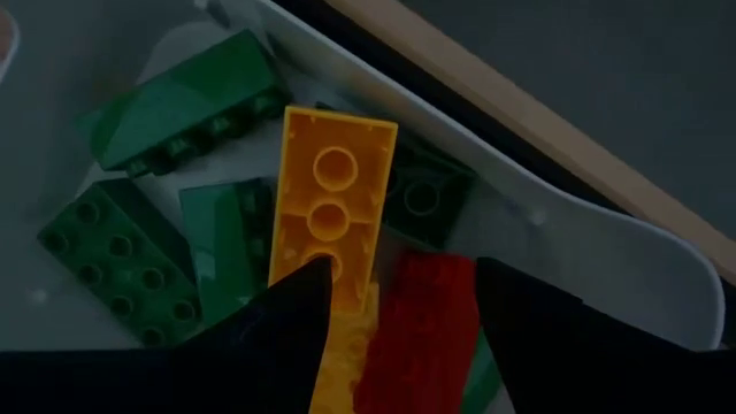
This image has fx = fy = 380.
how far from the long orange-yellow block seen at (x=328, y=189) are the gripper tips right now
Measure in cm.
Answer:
3.4 centimeters
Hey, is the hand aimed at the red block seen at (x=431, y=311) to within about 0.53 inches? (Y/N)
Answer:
N
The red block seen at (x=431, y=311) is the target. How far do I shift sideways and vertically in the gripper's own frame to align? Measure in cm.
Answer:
right by 1.0 centimeters / down by 2.2 centimeters
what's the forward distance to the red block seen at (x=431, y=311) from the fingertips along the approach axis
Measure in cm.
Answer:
1.2 centimeters
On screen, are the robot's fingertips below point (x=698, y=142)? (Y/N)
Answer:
Y
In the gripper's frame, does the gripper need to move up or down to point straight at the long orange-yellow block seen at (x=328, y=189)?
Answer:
up
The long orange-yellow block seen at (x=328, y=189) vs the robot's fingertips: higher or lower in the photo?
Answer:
higher
